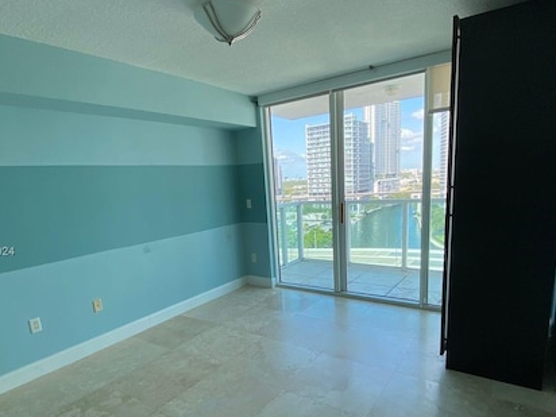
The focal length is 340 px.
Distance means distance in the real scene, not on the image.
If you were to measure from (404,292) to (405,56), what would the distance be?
2500 mm

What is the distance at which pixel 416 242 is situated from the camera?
4582 mm

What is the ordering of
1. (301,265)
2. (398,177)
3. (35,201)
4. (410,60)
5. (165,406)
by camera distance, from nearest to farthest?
(165,406), (35,201), (410,60), (398,177), (301,265)

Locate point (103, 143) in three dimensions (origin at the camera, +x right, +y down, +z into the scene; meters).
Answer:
(-1.58, -0.56, 3.18)

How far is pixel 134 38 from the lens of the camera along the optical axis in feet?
8.33

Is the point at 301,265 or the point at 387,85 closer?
the point at 387,85

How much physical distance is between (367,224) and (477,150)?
2.59 metres

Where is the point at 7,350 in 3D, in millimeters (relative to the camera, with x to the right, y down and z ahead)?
(-2007, 1059, 2400)

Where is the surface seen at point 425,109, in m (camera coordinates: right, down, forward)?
(1.38, -0.89, 3.38)

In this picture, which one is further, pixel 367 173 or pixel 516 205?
pixel 367 173

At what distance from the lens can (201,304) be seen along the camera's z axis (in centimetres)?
404

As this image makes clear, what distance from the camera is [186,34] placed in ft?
8.29

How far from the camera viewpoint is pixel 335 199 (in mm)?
4111

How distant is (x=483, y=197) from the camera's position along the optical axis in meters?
2.24

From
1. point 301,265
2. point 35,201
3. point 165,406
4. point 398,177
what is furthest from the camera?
point 301,265

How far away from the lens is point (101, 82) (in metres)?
2.81

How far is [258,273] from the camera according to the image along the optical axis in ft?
15.4

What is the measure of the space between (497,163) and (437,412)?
1554 mm

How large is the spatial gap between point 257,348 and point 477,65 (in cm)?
256

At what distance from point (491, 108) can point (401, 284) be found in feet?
8.75

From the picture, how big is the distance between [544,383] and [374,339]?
1177mm

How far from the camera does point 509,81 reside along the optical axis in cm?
215

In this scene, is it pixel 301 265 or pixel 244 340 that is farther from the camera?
pixel 301 265
